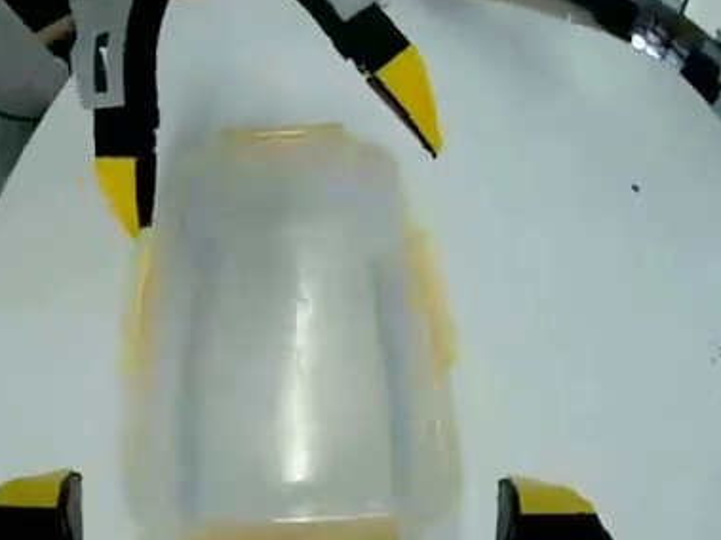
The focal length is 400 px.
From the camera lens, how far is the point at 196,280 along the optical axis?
0.721ft

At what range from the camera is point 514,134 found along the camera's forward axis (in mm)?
338

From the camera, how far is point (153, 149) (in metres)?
0.148

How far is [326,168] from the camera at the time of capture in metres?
0.281

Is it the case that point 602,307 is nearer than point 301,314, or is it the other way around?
point 301,314

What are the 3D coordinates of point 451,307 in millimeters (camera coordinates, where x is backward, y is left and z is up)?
(-229, -53, -21)

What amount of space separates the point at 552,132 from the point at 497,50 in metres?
0.176

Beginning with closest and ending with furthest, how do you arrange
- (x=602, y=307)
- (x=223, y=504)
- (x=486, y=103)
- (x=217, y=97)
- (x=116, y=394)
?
(x=223, y=504) < (x=116, y=394) < (x=602, y=307) < (x=217, y=97) < (x=486, y=103)

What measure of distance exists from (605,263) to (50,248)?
0.407 meters

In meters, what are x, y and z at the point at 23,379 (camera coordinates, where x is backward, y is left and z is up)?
(-0.169, 0.195, -0.062)

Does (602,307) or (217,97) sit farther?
(217,97)

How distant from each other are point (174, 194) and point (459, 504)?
0.259m

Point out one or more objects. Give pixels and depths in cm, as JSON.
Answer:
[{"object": "container", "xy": [286, 354], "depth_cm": 20.2}]

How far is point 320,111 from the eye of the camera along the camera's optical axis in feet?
1.050

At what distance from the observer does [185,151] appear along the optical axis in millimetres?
281

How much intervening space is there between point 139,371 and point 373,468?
0.132 metres

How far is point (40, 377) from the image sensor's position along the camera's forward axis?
0.172m

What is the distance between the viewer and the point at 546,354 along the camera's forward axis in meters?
0.220
